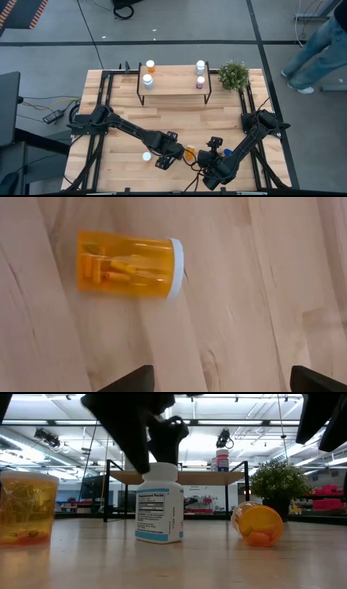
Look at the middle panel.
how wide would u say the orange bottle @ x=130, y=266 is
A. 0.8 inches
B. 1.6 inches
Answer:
B
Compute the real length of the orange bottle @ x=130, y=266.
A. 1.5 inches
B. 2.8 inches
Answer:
B
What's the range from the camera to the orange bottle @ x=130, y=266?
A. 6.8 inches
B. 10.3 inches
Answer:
A
